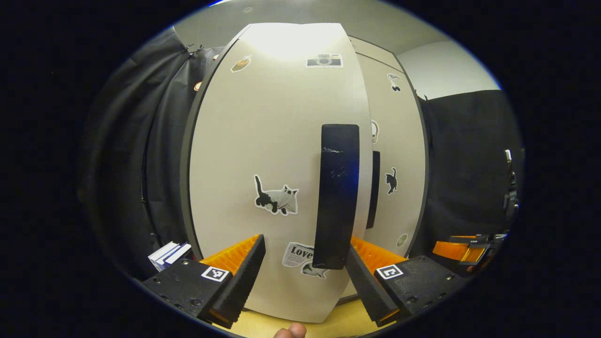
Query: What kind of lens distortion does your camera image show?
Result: Strong circular fisheye distortion
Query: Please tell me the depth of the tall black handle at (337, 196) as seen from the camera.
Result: 112 mm
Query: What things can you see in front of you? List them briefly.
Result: Pale door panels, black handles, stickers, dark curtains, fingertips, gripper jaws
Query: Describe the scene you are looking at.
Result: Pale, off-white door panels with long black handles and several stickers fill the middle of the view. Dark fabric hangs on either side, and a person's fingertips show at the bottom edge. Two gripper jaws with orange parts and black-and-white markers reach in from the lower left and right.
